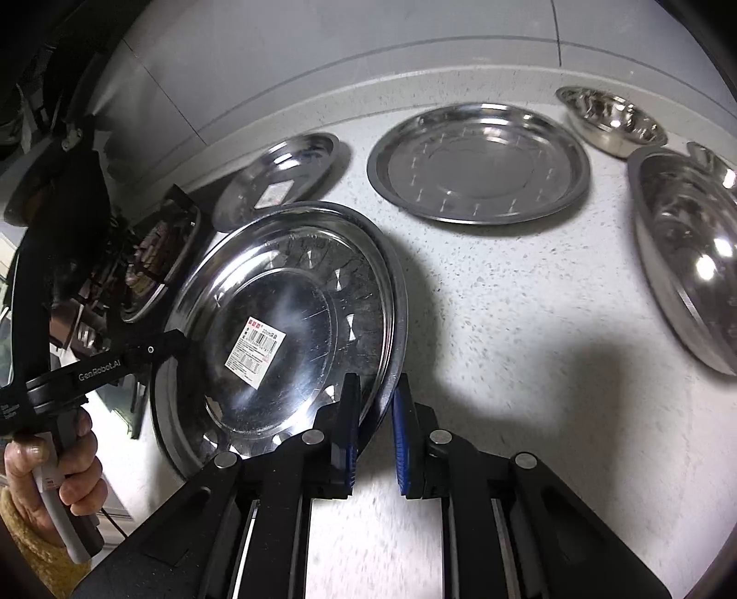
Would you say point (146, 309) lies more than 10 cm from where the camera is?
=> yes
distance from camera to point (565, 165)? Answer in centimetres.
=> 17 cm
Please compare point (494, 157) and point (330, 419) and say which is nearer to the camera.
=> point (330, 419)
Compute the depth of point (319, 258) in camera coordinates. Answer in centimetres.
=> 19 cm
